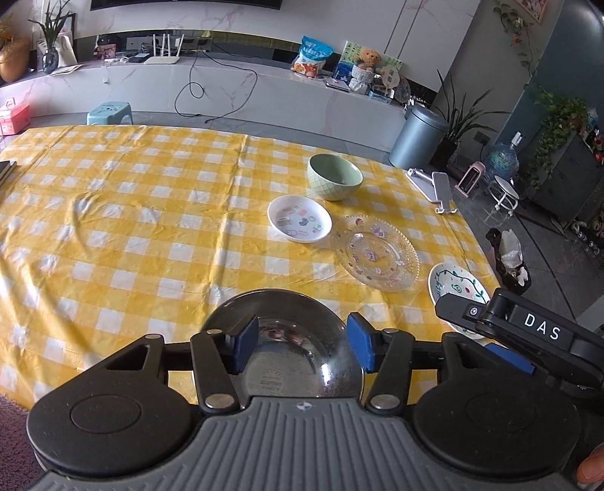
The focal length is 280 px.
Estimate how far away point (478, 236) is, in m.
1.411
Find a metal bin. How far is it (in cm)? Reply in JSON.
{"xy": [415, 140], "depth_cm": 143.4}
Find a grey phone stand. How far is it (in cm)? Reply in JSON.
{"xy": [434, 185], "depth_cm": 56.5}
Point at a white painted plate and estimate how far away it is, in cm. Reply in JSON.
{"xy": [453, 283], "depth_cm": 42.6}
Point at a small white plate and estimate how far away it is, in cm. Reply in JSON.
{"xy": [300, 223], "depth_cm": 42.3}
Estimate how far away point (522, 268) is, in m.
0.879
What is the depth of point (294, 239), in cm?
38.3
